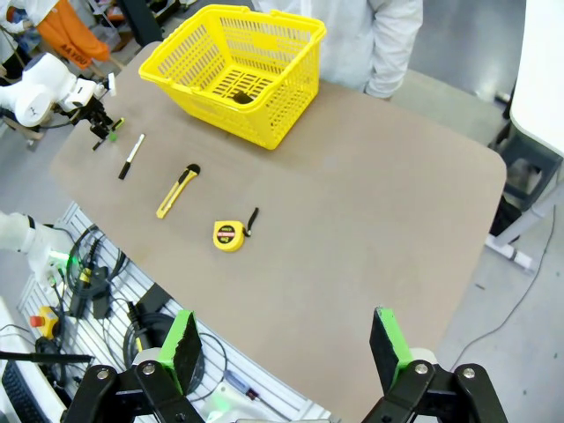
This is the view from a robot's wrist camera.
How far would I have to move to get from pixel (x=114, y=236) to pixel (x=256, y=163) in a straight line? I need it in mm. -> 383 mm
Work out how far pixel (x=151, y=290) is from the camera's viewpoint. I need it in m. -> 0.771 m
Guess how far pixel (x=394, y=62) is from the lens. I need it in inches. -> 29.0 in
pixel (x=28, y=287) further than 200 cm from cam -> no
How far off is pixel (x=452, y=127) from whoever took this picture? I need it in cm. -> 161.4 cm
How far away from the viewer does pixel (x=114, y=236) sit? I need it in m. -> 0.695 m
